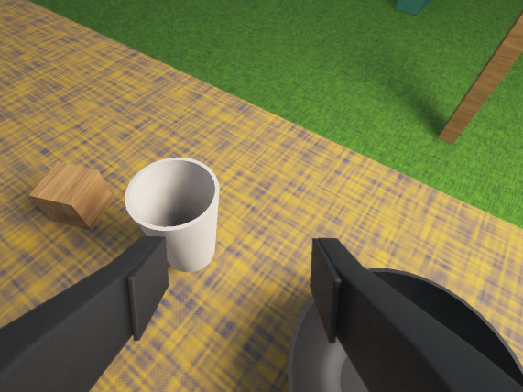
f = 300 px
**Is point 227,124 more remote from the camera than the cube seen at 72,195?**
yes

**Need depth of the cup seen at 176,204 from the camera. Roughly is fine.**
Somewhere near 273 millimetres.

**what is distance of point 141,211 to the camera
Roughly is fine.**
Approximately 233 millimetres.

